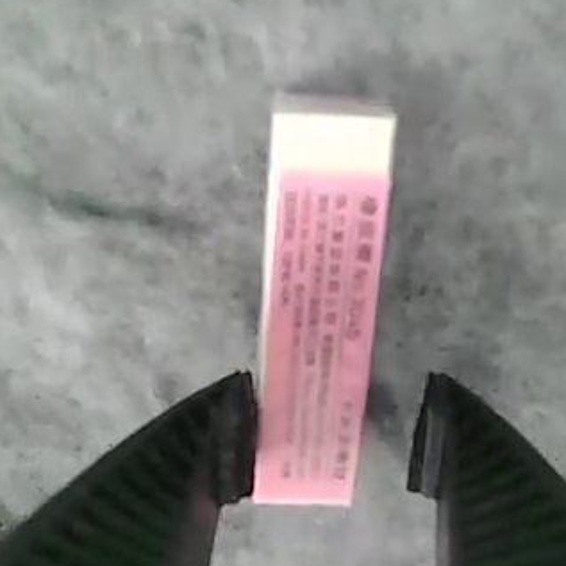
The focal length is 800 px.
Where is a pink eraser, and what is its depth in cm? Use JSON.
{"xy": [329, 295], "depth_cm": 11.6}
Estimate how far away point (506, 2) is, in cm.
10.9
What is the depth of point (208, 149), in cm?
11.8
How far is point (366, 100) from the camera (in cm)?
11.4
